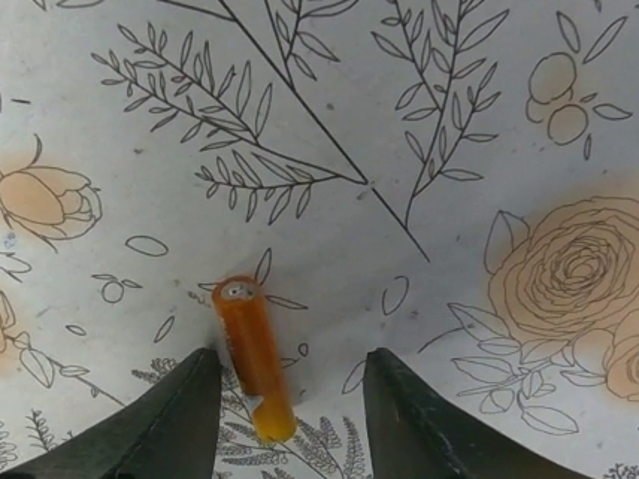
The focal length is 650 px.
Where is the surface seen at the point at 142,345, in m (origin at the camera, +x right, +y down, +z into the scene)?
(-0.040, 0.024, 0.143)

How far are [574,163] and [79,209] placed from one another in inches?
3.90

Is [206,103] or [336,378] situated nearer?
[206,103]

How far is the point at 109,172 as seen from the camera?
4.78 inches

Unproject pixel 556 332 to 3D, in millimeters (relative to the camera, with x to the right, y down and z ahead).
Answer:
(57, 23, 158)

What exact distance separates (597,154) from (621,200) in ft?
0.04

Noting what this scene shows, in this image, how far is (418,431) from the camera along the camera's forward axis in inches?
3.59

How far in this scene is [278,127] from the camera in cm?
12.2

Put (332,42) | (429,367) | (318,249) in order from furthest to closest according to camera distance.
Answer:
(429,367) > (318,249) > (332,42)

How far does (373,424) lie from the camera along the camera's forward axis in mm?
131

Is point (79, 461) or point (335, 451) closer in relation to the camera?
point (79, 461)

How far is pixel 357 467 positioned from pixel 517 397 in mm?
47

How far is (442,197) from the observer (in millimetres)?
134

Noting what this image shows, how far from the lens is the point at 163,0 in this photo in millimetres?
108

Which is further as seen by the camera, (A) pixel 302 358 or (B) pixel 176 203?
(A) pixel 302 358

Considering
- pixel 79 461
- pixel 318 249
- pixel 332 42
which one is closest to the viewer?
pixel 79 461

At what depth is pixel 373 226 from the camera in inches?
5.32

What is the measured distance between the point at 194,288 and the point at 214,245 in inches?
0.46

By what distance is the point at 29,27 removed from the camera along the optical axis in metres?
0.11

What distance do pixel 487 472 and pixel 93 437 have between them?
5.4 centimetres

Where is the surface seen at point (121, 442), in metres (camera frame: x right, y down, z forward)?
(-0.028, 0.028, 0.087)

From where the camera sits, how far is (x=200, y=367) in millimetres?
128

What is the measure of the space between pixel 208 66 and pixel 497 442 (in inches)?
3.05
